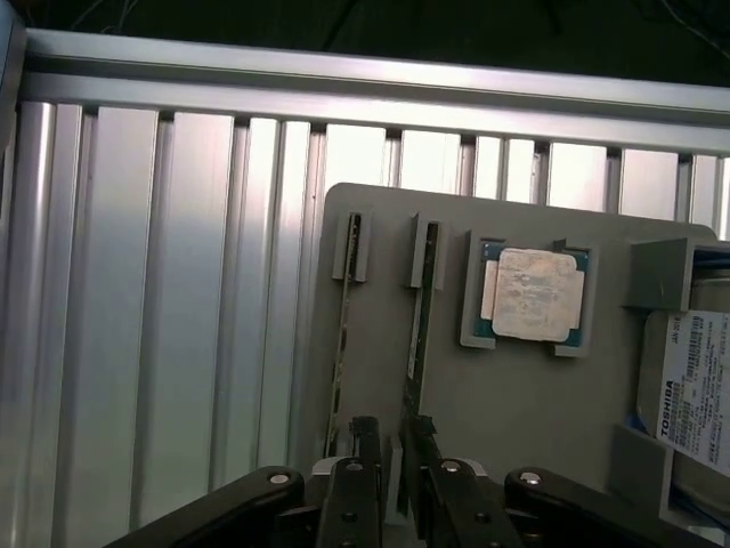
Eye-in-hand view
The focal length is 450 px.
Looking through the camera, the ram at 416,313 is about 22 centimeters away.
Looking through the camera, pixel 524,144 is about 24 centimeters away.
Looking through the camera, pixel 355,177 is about 24 centimeters away.
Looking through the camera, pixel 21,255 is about 23 centimeters away.
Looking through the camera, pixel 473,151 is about 24 centimeters away.
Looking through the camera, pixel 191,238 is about 23 centimeters away.
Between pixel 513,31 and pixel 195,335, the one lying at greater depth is pixel 513,31.
